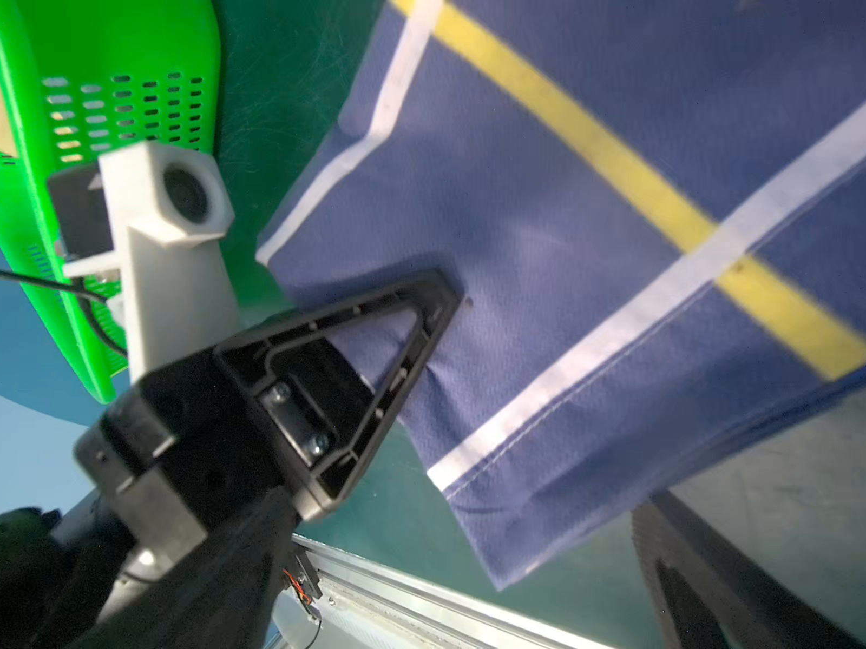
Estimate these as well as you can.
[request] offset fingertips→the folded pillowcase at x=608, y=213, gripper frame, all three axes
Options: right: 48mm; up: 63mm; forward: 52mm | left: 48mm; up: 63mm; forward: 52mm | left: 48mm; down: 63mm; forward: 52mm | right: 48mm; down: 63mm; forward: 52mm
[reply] right: 48mm; up: 63mm; forward: 52mm
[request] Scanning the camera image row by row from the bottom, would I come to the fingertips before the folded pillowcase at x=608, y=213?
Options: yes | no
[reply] yes
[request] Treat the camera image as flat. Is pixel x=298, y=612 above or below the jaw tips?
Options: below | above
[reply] below
